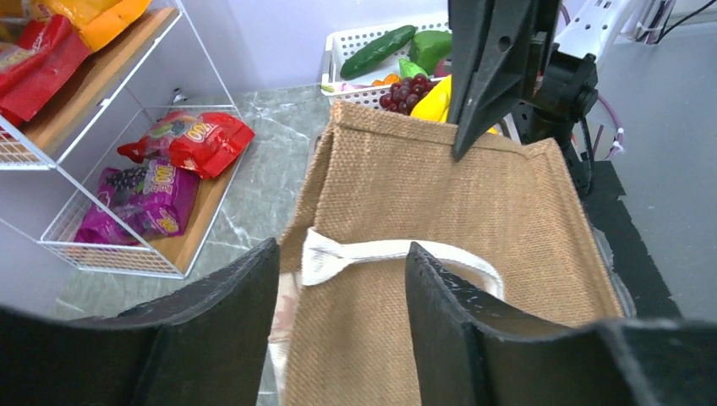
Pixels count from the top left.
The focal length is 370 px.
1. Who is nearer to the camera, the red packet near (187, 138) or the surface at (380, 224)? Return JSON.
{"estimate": "surface at (380, 224)"}
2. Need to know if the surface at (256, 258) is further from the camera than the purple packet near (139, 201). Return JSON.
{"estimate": false}
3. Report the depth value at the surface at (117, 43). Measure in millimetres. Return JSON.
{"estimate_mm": 465}
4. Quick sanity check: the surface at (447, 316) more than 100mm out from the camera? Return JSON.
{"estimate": false}
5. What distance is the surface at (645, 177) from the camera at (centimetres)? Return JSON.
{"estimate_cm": 51}
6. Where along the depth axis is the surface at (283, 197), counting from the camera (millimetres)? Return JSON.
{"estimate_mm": 602}
